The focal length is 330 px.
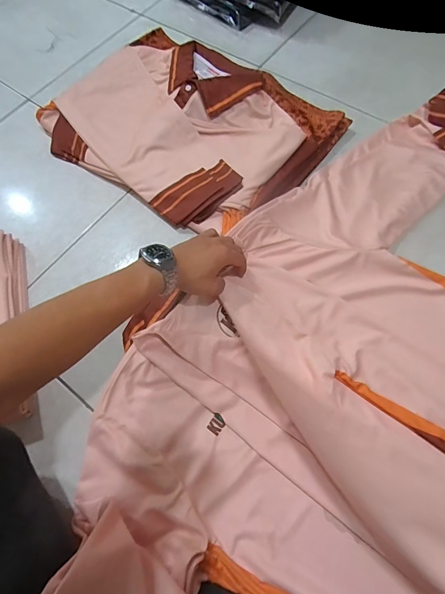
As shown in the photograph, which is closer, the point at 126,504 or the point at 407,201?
the point at 126,504

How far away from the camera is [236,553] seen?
0.431 metres

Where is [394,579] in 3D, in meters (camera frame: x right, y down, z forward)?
(0.218, 0.357, 0.422)

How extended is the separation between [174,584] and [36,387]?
0.275 metres

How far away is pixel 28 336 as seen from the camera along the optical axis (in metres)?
0.287

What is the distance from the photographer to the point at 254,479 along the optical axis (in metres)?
0.460

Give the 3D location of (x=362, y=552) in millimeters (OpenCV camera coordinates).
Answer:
(183, 334, 435)

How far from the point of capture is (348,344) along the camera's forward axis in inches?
20.06

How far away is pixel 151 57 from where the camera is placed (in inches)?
30.51

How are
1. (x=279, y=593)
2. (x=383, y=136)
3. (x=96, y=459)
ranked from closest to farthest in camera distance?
(x=279, y=593)
(x=96, y=459)
(x=383, y=136)

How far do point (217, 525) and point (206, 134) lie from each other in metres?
0.671

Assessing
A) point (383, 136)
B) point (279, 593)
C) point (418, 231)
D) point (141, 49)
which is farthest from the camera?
point (141, 49)

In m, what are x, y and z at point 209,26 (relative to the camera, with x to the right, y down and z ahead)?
(-0.034, -0.716, 0.884)

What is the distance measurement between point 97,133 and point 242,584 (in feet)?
2.617

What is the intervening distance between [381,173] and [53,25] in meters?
0.973

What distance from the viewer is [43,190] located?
2.291 ft

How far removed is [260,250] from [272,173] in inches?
6.28

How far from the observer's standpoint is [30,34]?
0.909 meters

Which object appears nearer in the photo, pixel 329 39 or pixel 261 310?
pixel 261 310

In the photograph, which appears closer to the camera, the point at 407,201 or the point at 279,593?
the point at 279,593

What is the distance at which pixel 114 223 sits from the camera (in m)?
0.648

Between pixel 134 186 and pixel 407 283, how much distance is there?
1.692 feet

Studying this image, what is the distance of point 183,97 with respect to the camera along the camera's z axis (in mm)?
673
